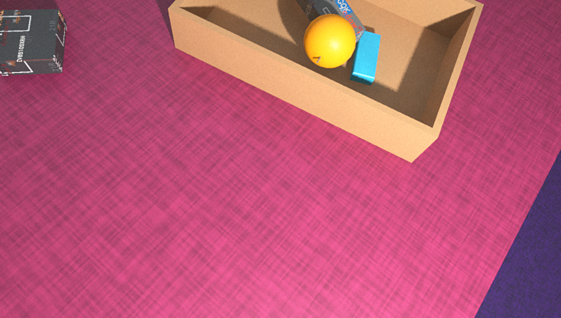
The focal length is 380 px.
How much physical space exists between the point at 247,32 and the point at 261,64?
11.5cm

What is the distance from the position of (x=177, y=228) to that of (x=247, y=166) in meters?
0.117

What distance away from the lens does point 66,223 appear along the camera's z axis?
0.444 meters

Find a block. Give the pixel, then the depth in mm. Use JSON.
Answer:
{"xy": [365, 58], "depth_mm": 571}

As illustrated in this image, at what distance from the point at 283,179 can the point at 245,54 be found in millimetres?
172

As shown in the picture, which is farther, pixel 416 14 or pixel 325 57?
pixel 416 14

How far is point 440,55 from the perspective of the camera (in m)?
0.618

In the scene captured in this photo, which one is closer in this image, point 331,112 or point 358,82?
point 331,112

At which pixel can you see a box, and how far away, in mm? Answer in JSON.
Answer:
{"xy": [32, 42], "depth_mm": 506}

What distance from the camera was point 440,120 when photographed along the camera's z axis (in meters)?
0.476

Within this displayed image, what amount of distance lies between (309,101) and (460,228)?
0.260 metres

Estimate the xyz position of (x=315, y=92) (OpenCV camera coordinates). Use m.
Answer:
(0.046, -0.087, 0.501)

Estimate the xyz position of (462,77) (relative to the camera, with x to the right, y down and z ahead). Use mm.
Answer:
(289, -129, 608)

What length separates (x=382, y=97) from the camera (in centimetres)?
57.0

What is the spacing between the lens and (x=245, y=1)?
61.6 centimetres

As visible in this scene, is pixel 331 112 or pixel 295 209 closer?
pixel 295 209

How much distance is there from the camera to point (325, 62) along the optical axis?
1.657ft

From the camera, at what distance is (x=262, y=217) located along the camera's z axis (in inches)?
18.69

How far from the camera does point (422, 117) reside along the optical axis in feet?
1.827
